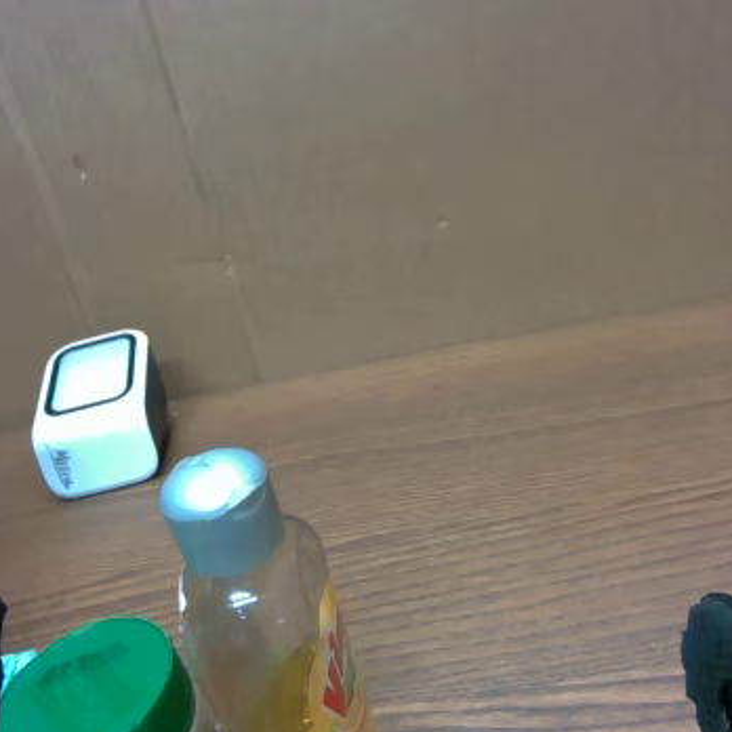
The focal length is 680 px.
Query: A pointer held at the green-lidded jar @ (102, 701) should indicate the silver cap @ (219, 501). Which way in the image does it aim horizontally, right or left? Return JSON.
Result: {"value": "right"}
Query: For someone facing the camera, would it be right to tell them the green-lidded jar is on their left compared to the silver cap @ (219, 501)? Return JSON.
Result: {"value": "no"}
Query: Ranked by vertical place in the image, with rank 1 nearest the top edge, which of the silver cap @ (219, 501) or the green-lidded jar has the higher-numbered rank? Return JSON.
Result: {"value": "the green-lidded jar"}
